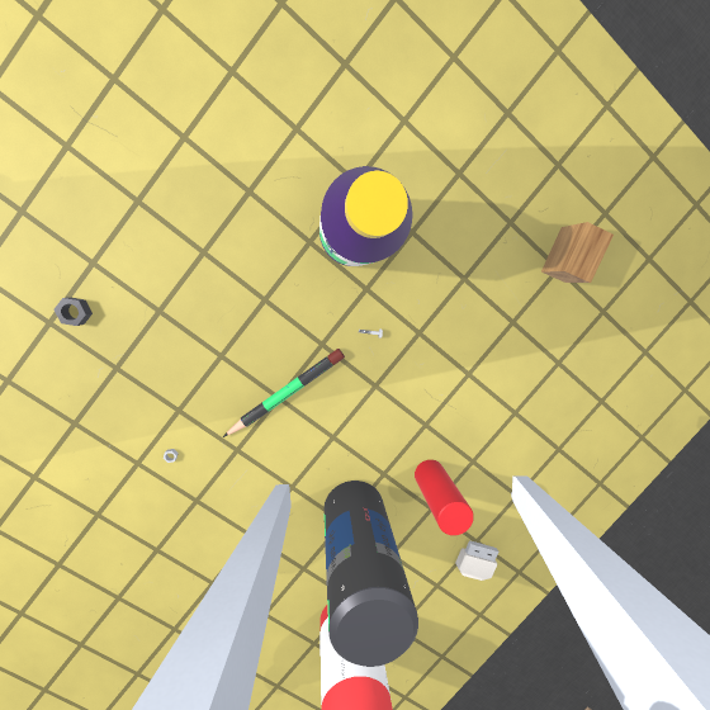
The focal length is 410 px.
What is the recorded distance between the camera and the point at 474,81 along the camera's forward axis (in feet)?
1.01

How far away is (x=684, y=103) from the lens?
111.0 cm

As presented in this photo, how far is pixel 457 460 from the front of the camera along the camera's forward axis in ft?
1.20

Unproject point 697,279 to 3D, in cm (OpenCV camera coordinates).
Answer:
(30.0, -6.6, 35.6)

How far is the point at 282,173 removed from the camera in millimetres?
307

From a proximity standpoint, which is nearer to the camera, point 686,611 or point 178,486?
point 178,486

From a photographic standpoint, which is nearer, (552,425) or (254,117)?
(254,117)

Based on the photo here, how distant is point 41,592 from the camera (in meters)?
0.35

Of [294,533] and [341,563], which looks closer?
[341,563]

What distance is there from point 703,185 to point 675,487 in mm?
1386

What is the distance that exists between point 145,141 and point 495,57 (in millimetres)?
267

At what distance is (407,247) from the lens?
0.33 m

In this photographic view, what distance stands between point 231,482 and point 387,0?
0.39m

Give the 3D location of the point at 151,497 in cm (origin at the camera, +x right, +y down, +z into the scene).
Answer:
(-17.2, 12.1, 34.5)

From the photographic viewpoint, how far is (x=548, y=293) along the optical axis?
1.132 ft

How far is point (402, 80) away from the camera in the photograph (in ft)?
0.99

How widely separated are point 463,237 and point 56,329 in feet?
1.07
